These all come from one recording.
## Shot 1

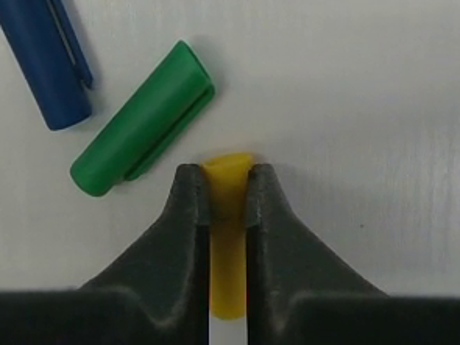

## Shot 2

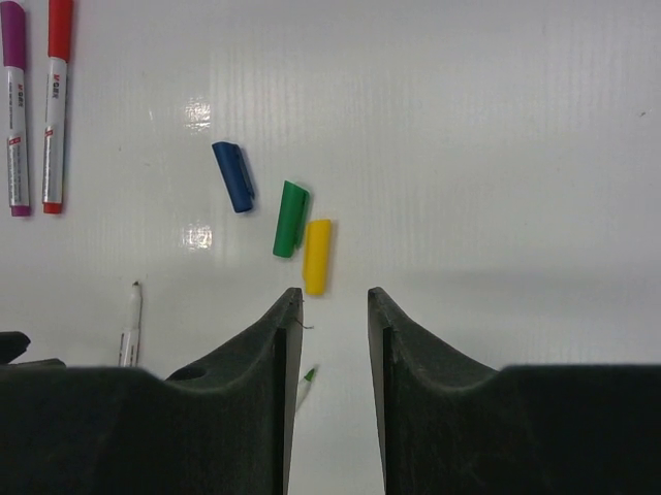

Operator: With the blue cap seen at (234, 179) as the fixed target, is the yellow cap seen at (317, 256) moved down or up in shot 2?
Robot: up
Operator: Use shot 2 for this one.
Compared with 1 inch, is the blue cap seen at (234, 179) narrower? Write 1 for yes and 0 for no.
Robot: 1
